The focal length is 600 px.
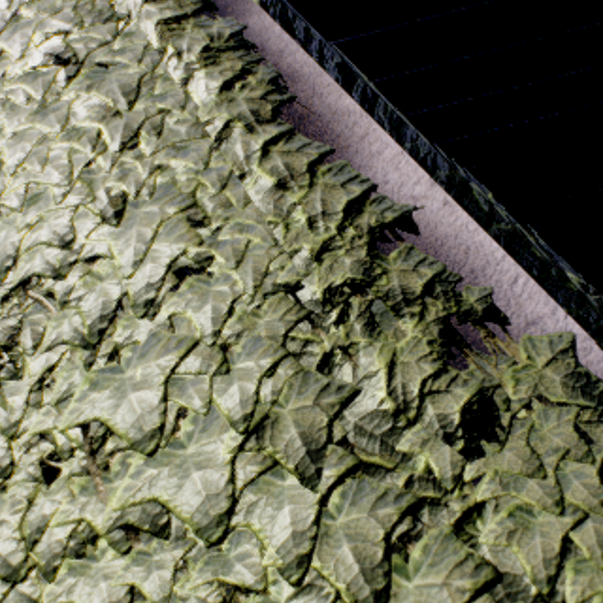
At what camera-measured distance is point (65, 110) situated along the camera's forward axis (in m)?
1.53

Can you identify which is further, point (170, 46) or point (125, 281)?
point (170, 46)

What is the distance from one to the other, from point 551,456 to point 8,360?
1.20 meters

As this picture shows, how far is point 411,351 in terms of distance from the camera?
101 centimetres

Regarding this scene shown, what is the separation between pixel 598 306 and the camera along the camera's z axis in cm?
115

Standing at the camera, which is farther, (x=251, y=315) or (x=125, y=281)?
(x=125, y=281)

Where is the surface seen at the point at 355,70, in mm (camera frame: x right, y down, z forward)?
(159, -651, 1704)

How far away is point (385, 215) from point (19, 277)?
799mm

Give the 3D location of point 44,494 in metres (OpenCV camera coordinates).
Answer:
(-0.49, 0.38, 1.22)

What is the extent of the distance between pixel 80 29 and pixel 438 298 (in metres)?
1.25

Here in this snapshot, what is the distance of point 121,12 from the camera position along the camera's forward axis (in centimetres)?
172

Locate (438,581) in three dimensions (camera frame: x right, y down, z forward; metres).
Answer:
(0.19, 0.39, 0.81)

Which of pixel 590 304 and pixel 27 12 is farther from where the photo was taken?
pixel 27 12

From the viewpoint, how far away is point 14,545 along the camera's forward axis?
1184 millimetres

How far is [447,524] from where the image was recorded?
2.81 feet

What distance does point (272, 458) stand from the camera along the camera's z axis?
1.00 meters

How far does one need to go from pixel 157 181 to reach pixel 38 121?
1.38 ft

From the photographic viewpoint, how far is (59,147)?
1.48 m

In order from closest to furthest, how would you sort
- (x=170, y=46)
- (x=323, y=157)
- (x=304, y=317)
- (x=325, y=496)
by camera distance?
(x=325, y=496) → (x=304, y=317) → (x=323, y=157) → (x=170, y=46)

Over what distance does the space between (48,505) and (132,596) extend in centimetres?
28

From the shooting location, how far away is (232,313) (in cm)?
123

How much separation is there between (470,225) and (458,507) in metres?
0.60

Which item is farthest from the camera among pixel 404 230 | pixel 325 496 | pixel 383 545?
pixel 404 230
